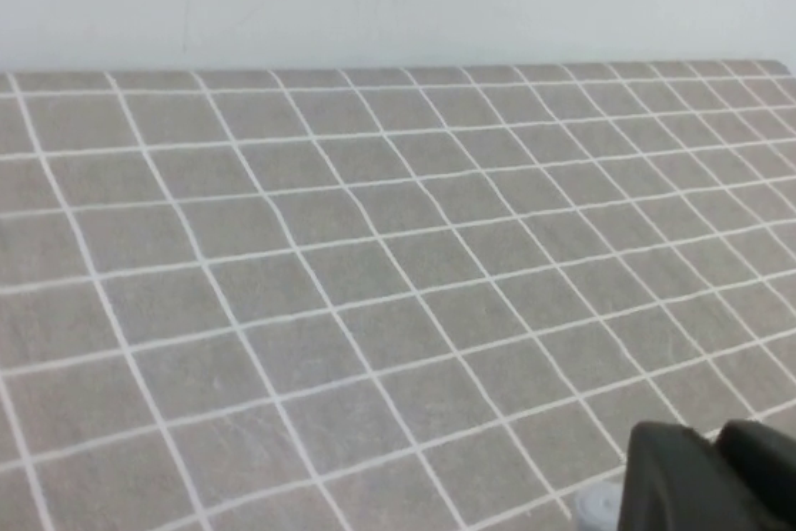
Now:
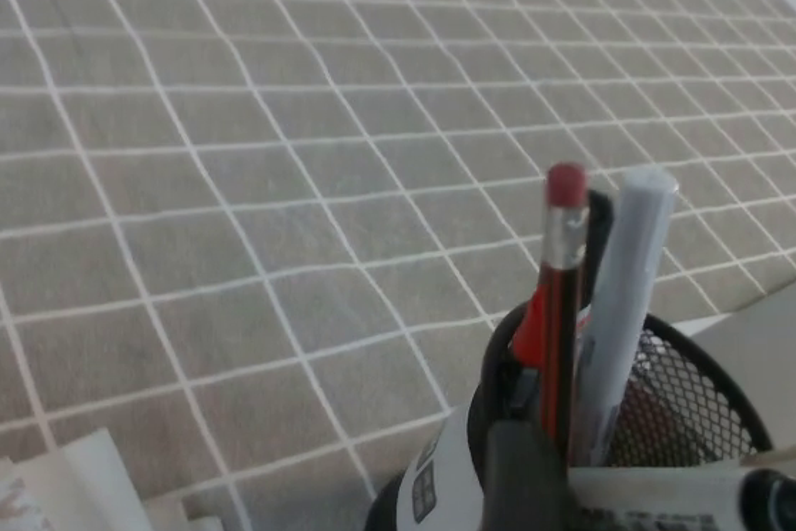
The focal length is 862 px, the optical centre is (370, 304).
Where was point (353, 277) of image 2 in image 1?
[308, 499]
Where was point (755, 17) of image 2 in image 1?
[764, 105]
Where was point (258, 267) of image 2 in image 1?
[196, 501]
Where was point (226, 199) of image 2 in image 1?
[162, 413]
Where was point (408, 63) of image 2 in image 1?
[380, 209]
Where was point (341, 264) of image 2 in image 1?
[295, 483]
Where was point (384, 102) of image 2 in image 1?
[352, 260]
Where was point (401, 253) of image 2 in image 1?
[367, 456]
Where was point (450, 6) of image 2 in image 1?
[429, 134]
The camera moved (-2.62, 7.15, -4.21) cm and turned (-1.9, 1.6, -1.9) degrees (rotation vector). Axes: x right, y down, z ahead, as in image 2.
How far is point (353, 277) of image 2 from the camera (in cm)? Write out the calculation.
Same point in image 1: (308, 499)
Lens distortion: small
Without the rotation = (308, 499) rotated by (1.9, -1.6, 1.9) degrees = (278, 467)
Parallax in y = 467 - 277 = 190 px
Pixels from centre = 467 - 304 = 163 px
Depth = (focal length * move down - pixels from centre * move ahead) / parallax = (862 * 7.15 - 163 * (-4.21)) / 190 = (6163.3 - (-686.23)) / 190 = 6849.53 / 190 = 36.1 cm
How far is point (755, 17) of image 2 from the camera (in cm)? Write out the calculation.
Same point in image 1: (764, 105)
Lens distortion: small
Without the rotation = (764, 105) rotated by (1.9, -1.6, 1.9) degrees = (745, 90)
Parallax in y = 90 - 17 = 73 px
Pixels from centre = 90 - 304 = -214 px
Depth = (focal length * move down - pixels from centre * move ahead) / parallax = (862 * 7.15 - (-214) * (-4.21)) / 73 = (6163.3 - 900.94) / 73 = 5262.36 / 73 = 72.1 cm
